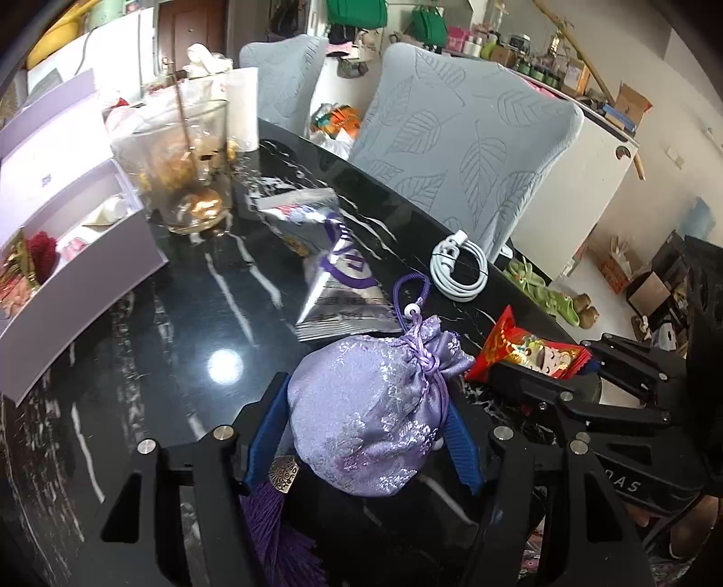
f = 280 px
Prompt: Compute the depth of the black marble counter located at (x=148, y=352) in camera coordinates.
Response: ~5.7 in

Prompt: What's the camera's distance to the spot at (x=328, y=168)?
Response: ~12.5 in

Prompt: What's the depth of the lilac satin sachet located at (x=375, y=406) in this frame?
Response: ~3.5 in

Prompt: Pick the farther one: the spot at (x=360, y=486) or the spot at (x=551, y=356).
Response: the spot at (x=551, y=356)

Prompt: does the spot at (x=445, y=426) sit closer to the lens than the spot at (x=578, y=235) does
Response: yes

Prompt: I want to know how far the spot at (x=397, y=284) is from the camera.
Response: ~8.2 in

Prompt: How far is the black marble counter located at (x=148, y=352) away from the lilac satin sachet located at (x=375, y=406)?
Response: ~6.2 in

